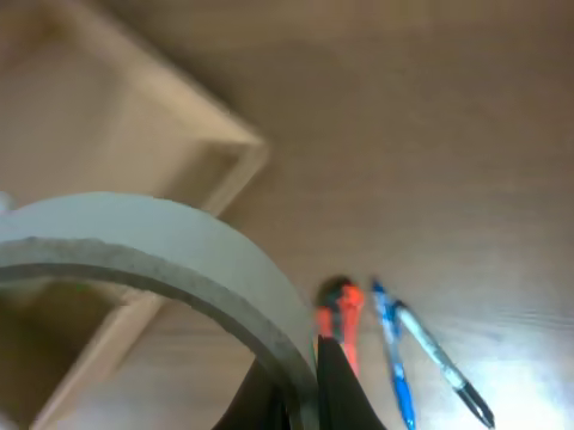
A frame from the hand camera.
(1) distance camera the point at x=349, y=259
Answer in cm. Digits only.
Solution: 34.1
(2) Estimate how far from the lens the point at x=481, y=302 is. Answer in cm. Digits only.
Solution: 33.0
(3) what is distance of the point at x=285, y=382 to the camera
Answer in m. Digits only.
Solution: 0.074
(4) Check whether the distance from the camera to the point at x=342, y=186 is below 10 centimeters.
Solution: no
